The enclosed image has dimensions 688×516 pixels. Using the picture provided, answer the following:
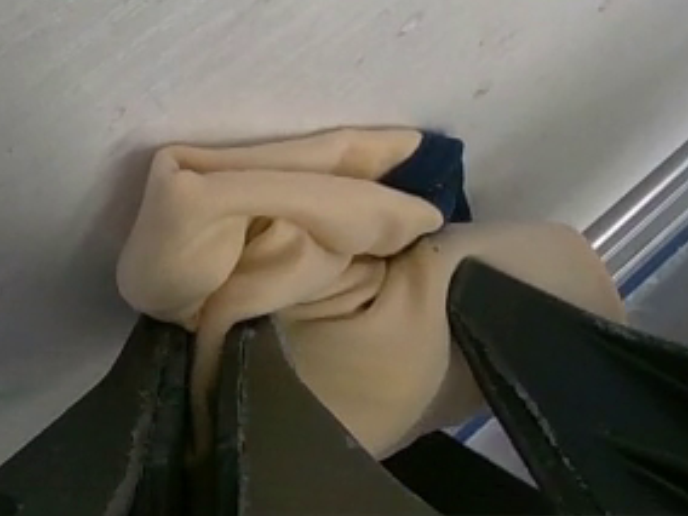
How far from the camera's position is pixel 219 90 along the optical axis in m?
0.121

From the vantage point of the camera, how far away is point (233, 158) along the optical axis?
0.131 m

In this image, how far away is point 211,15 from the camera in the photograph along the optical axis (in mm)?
110

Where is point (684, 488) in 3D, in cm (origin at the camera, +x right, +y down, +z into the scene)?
(5.4, 3.6, 16.1)

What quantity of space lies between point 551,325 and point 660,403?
2.3cm

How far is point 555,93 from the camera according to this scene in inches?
7.70

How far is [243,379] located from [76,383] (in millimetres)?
55

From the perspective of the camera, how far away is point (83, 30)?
0.321ft

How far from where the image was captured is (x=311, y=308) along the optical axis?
0.148 m

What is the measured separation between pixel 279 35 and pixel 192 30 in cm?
1.5

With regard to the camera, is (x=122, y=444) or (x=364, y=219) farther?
(x=364, y=219)

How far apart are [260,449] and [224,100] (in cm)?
5.3

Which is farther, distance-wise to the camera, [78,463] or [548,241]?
[548,241]

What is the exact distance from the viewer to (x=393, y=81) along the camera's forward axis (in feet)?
0.488

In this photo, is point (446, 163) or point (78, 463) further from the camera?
point (446, 163)

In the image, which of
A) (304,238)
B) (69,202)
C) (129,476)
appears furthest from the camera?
(304,238)

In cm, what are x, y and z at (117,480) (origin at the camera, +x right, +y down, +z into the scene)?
(-1.9, 1.8, 7.9)

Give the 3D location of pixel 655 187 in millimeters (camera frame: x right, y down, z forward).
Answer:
(93, -22, 291)

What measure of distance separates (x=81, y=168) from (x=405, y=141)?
63 millimetres

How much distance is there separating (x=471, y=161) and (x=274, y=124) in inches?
2.62

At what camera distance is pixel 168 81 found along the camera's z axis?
11.3 centimetres

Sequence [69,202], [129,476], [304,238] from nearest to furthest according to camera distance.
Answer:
[129,476]
[69,202]
[304,238]

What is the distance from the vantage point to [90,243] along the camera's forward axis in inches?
4.98
